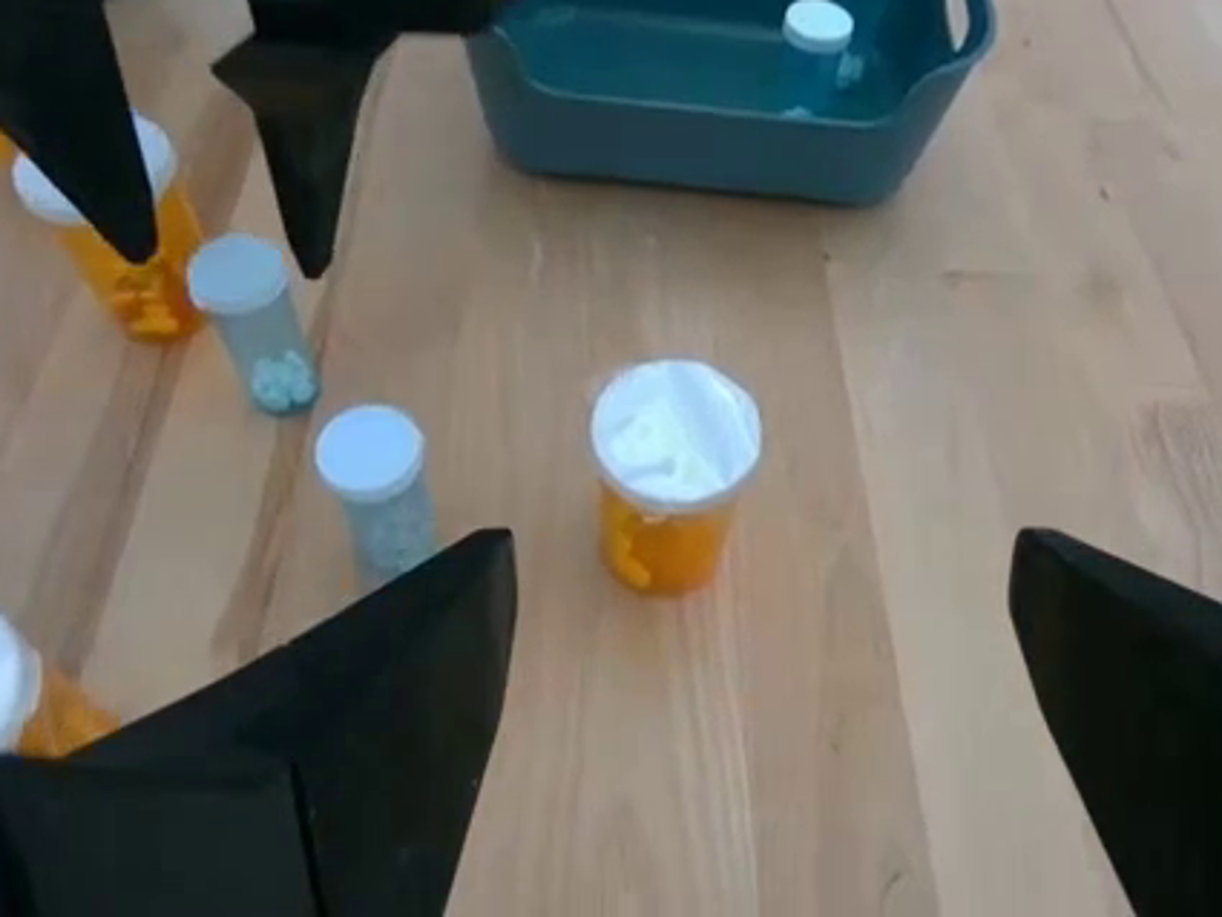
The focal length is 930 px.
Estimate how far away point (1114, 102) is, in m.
0.449
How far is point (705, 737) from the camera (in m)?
0.262
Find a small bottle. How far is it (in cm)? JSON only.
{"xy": [237, 268], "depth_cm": 26.9}
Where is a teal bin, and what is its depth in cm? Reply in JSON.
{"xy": [625, 67], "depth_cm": 43.2}
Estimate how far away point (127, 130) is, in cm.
25.1
